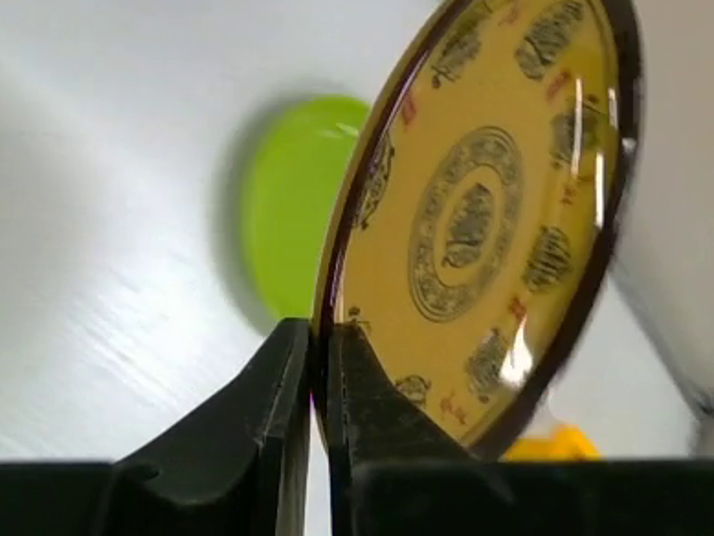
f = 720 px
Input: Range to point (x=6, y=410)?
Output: around 12 inches
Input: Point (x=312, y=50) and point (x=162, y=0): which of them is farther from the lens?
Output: point (x=312, y=50)
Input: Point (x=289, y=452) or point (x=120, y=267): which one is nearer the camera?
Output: point (x=289, y=452)
